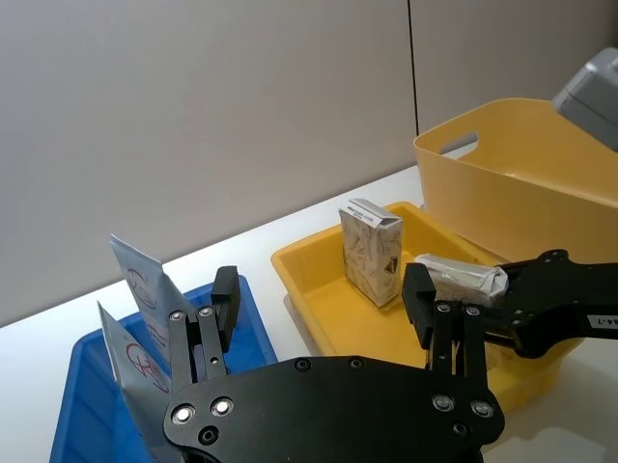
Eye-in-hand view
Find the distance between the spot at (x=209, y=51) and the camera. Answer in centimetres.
Depth: 46.6 cm.
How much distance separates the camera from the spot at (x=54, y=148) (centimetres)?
Close to 43.9 cm.
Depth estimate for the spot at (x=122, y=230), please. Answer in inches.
20.4 in.
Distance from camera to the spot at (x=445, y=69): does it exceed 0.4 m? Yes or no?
yes
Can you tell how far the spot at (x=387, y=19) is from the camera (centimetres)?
That's 54.3 cm.
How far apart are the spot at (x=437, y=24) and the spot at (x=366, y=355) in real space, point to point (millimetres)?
My estimate is 507 mm.
